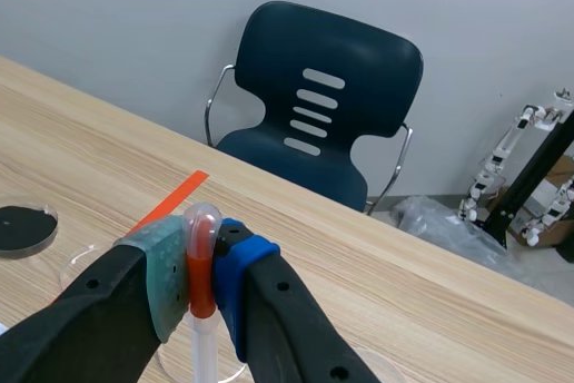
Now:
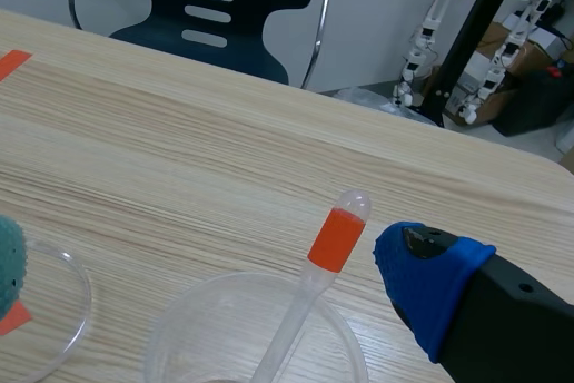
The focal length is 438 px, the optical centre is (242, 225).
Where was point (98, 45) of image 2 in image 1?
[250, 172]
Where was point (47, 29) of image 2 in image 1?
[217, 156]
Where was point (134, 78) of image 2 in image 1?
[274, 201]
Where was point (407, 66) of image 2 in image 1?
[475, 185]
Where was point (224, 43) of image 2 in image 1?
[317, 152]
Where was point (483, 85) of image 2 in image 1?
[548, 212]
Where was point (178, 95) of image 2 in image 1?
[302, 218]
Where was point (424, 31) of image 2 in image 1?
[494, 158]
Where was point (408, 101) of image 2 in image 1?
[473, 217]
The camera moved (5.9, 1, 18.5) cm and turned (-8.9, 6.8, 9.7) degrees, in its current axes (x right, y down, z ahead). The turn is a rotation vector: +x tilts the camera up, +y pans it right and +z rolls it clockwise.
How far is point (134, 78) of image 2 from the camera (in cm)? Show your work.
Same point in image 1: (274, 201)
Lens distortion: small
Without the rotation = (274, 201) rotated by (8.9, -6.8, -9.7) degrees = (212, 131)
Shift in x = 212 - 134 = 78 px
Pixels from centre = 212 - 242 = -30 px
Depth = (focal length × move right - pixels from centre × move ahead) / shift = (438 × 5.9 - (-30) × 18.5) / 78 = (2584.2 - (-555)) / 78 = 3139.2 / 78 = 40.2 cm
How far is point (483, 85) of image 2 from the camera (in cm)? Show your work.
Same point in image 1: (548, 212)
Lens distortion: too large to triangulate
Estimated depth ≈ 154.6 cm
